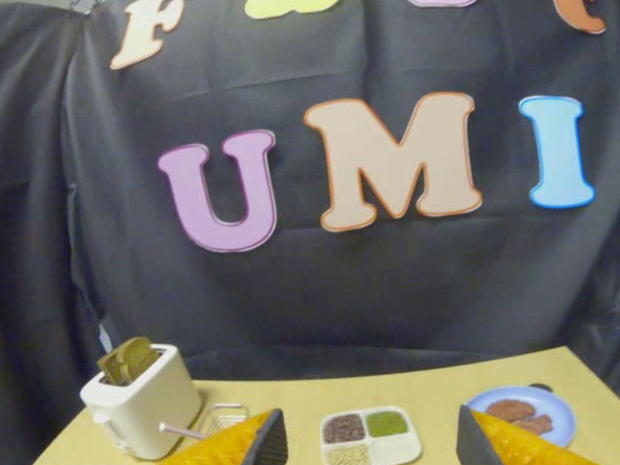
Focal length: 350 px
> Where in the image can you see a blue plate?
(x=526, y=413)
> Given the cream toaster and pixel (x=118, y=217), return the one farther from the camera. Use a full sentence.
Of the pair the cream toaster and pixel (x=118, y=217), the one farther out is pixel (x=118, y=217).
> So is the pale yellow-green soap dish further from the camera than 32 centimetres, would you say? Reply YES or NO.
I can't spot any pale yellow-green soap dish.
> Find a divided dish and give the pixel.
(x=372, y=439)
